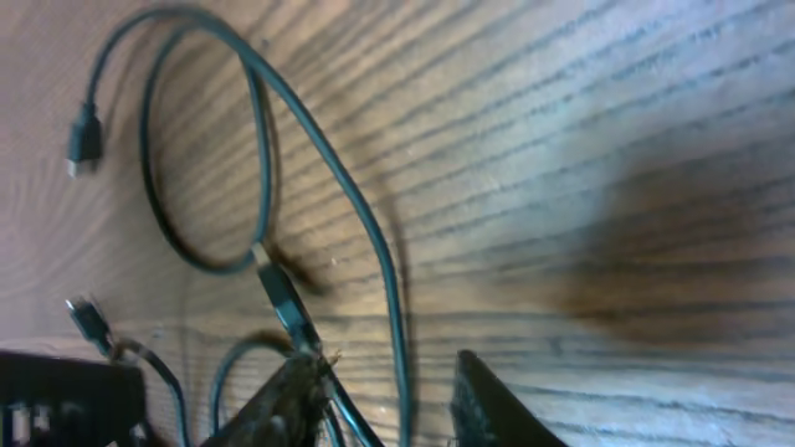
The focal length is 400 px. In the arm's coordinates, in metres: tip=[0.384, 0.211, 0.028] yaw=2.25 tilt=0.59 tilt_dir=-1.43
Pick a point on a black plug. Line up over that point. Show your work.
Black plug: pixel (90, 320)
Where the gripper would land: (452, 318)
Offset right in the picture ≈ -0.246 m
Offset up in the picture ≈ -0.052 m
Picture right, in the arm's axes = (cos(yaw), sin(yaw)) = (cos(2.25), sin(2.25)) = (-0.628, 0.778)
Picture up, in the arm's axes = (-sin(yaw), cos(yaw)) = (-0.778, -0.628)
Move = offset right · picture right + offset up · picture up = -0.246 · (-0.628, 0.778) + (-0.052) · (-0.778, -0.628) = (0.195, -0.159) m
New position = tip + move = (0.384, 0.211) + (0.195, -0.159) = (0.579, 0.052) m
Distance to move = √(0.195² + (-0.159)²) = 0.252 m
Lined up before the move (within 0.02 m)? 0.252 ≥ 0.02, so no
